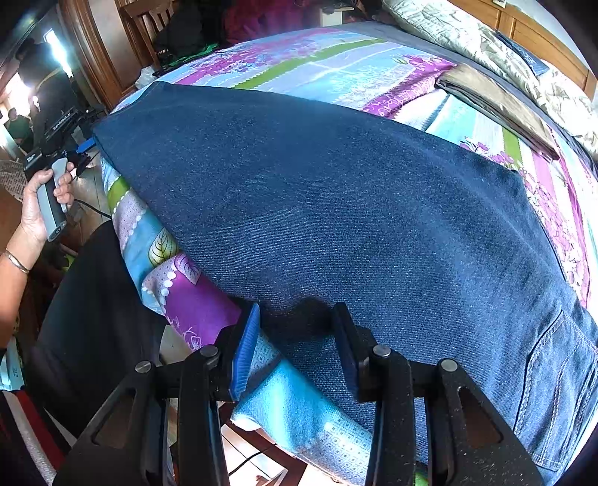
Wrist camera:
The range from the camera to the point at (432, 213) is 13.8 centimeters.
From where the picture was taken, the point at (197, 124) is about 20.7 centimeters away.
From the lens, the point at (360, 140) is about 17.0 centimeters away.
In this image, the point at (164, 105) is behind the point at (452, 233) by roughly 12.4 centimeters.
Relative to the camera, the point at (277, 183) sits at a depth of 15.6 centimeters.
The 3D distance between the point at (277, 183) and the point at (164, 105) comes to 27.3 centimeters.
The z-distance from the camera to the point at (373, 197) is 14.5 centimeters.
